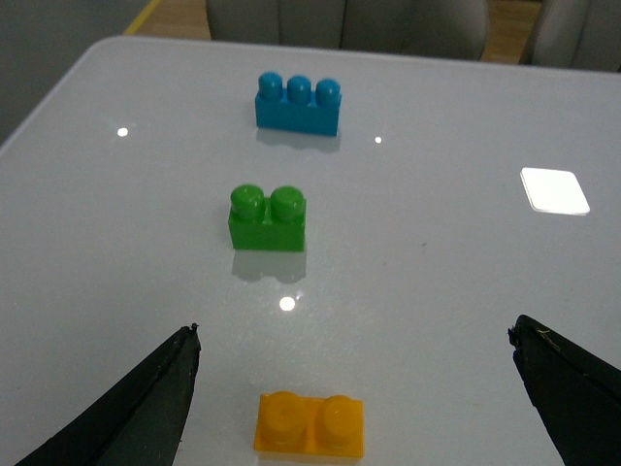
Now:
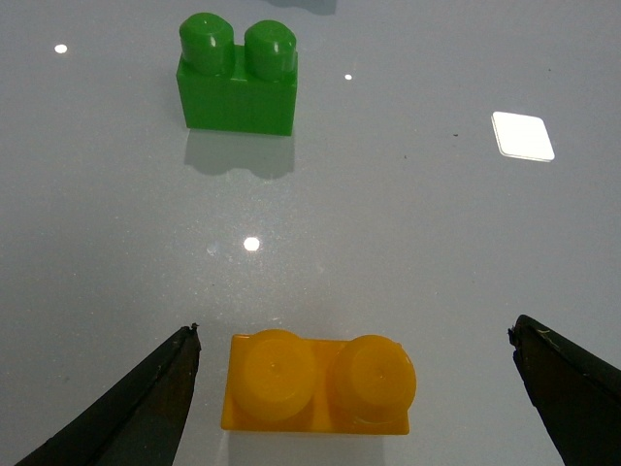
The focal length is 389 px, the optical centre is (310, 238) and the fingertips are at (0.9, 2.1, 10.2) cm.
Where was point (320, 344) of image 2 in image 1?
[311, 400]
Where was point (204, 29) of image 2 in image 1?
[245, 195]
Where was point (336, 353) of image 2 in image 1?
[319, 406]
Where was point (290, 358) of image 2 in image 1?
[290, 408]
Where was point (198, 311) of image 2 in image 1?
[239, 377]
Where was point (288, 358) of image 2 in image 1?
[290, 407]
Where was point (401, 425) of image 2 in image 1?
[358, 450]
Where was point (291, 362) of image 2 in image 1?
[291, 410]
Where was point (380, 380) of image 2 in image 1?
[340, 420]
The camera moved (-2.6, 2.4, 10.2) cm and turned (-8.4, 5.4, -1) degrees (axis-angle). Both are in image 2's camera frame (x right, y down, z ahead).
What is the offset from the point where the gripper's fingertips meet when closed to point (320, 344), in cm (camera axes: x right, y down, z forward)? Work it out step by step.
Match in image 1: (311, 400)
Lens distortion: small
Without the rotation = (311, 400) rotated by (8.4, -5.4, 1) degrees = (273, 337)
Parallax in x = 273 - 320 = -47 px
Pixels from centre = 273 - 310 = -37 px
Depth = (focal length * move right - pixels from centre * move ahead) / parallax = (389 * (-2.6) - (-37) * 10.2) / (-47) = (-1011.4 - (-377.4)) / (-47) = -634 / (-47) = 13.5 cm
Right of the camera = (x - centre x) * depth / focal length = (320 - 310) * 13.5 / 389 = 0.3 cm
Down from the camera = (y - centre y) * depth / focal length = (344 - 238) * 13.5 / 389 = 3.7 cm
Offset = (right, down, depth) - fingertips = (0.3, 3.7, 13.5) - (0.9, 2.1, 10.2) = (-0.6, 1.6, 3.3) cm
Between the fingers? no
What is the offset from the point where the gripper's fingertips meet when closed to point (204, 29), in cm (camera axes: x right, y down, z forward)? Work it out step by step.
Match in image 1: (245, 195)
Lens distortion: small
Without the rotation = (245, 195) rotated by (8.4, -5.4, 1) degrees = (205, 133)
Parallax in y = 133 - 29 = 104 px
Pixels from centre = 133 - 238 = -105 px
Depth = (focal length * move down - pixels from centre * move ahead) / parallax = (389 * 2.4 - (-105) * 10.2) / 104 = (933.6 - (-1071)) / 104 = 2004.6 / 104 = 19.3 cm
Right of the camera = (x - centre x) * depth / focal length = (204 - 310) * 19.3 / 389 = -5.3 cm
Down from the camera = (y - centre y) * depth / focal length = (29 - 238) * 19.3 / 389 = -10.4 cm
Offset = (right, down, depth) - fingertips = (-5.3, -10.4, 19.3) - (0.9, 2.1, 10.2) = (-6.2, -12.5, 9.1) cm
Between the fingers? no
